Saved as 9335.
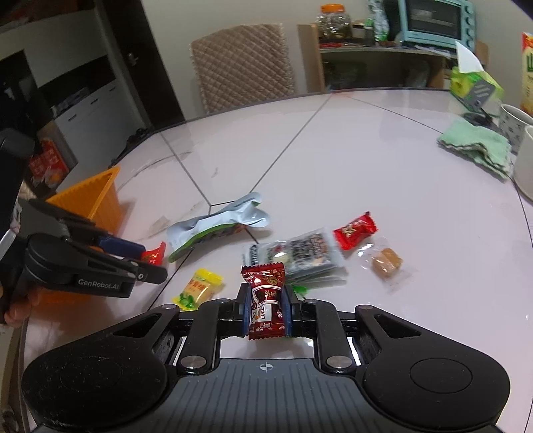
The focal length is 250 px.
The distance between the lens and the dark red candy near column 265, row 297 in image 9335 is 12.7cm.
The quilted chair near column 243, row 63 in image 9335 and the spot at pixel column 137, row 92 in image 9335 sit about 240.9cm from each other.
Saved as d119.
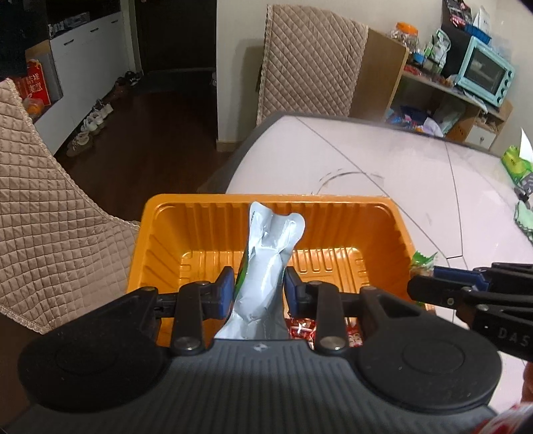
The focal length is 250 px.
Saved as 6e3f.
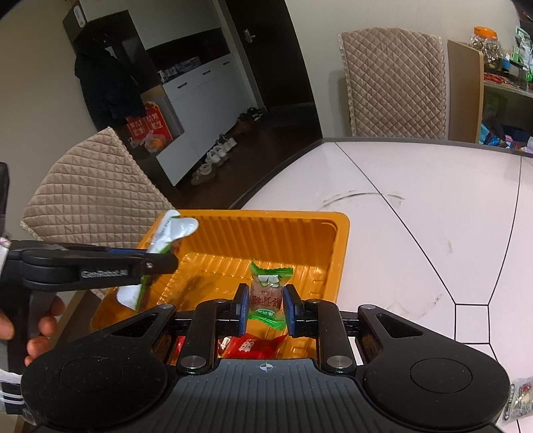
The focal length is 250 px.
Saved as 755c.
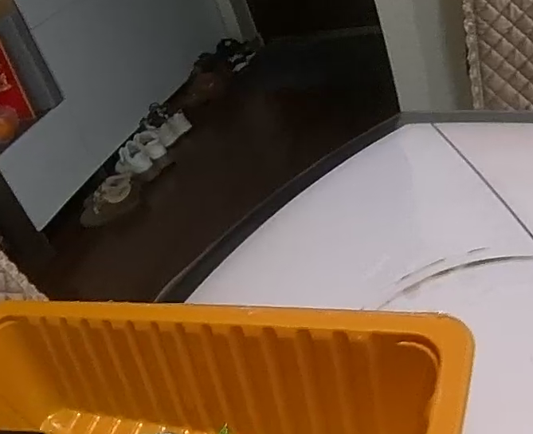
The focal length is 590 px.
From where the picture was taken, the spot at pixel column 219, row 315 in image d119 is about 10.3cm away.
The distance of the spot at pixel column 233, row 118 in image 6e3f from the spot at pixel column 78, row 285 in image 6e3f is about 280.6cm.
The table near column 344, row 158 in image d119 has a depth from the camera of 41.1cm.
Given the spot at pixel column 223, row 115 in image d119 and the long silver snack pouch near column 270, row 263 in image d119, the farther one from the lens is the spot at pixel column 223, row 115 in image d119.
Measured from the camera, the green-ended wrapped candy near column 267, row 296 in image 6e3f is 14.0cm away.
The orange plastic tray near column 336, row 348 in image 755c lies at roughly 23.2cm from the camera.
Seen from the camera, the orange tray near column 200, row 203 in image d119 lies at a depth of 23.9cm.
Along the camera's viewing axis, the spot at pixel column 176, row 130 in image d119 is 169.2cm out.
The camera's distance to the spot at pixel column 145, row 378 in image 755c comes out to 28.9cm.
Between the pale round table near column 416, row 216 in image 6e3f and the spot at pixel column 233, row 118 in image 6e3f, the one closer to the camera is the pale round table near column 416, row 216 in image 6e3f.
